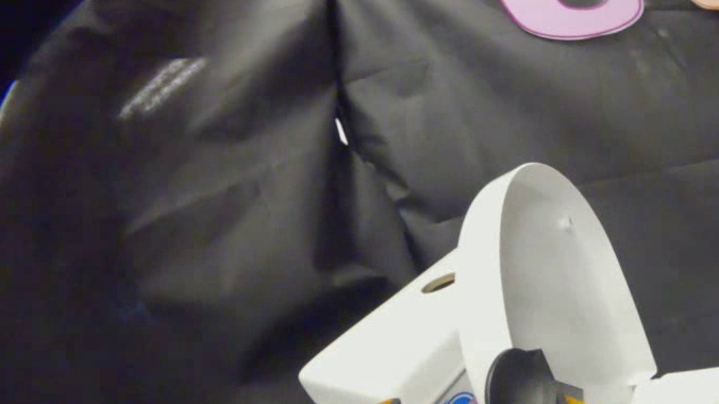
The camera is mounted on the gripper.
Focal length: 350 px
Estimate the distance from the camera to the spot at pixel (520, 111).
Options: 52.3cm | 383.9cm | 101.6cm | 197.5cm
Answer:
52.3cm
Does the spot at pixel (187, 310) appear deeper in the image than the spot at pixel (237, 254)?
Options: Yes | No
Answer:
No
Compute the depth of the spot at pixel (524, 59) in camera coordinates.
Options: 13.0cm | 25.7cm | 50.6cm | 6.6cm
Answer:
50.6cm
What's the camera's distance to the spot at pixel (666, 320)?
Options: 39.9cm | 18.7cm
Answer:
39.9cm
The spot at pixel (187, 310) to the spot at pixel (520, 111), how far?
Options: 40.6cm | 57.2cm | 28.8cm | 20.4cm
Answer:
57.2cm
Estimate the distance from the camera to the spot at pixel (200, 353).
Options: 20.9cm | 13.7cm | 31.9cm
Answer:
31.9cm
At what distance from the camera does the spot at pixel (569, 28) appear?
Options: 45.6cm | 31.0cm
Answer:
45.6cm
